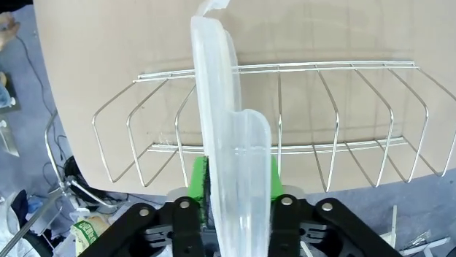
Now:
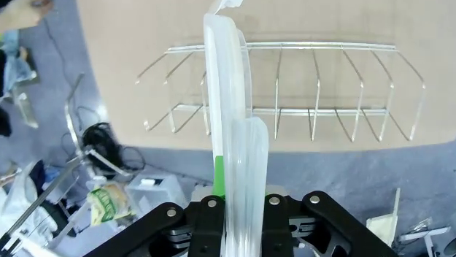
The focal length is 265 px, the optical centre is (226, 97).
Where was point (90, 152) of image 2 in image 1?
[71, 183]
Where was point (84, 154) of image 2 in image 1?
[65, 185]
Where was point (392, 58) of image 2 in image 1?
[410, 76]
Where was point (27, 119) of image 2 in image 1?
[8, 147]
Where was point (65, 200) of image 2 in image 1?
[49, 231]
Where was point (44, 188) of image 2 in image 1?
[27, 218]
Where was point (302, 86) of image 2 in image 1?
[305, 117]
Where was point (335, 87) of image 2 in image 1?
[345, 116]
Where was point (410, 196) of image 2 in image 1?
[407, 211]
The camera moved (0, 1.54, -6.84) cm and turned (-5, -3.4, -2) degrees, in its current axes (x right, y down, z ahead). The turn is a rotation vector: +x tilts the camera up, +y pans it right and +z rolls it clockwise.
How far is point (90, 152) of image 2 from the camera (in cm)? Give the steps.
Match in image 1: (71, 183)
Lens distortion: too large to triangulate
Depth by eye ≈ 166.7 cm
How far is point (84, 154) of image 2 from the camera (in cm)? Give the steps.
Match in image 1: (65, 185)
Lens distortion: too large to triangulate
Depth by eye ≈ 164.4 cm
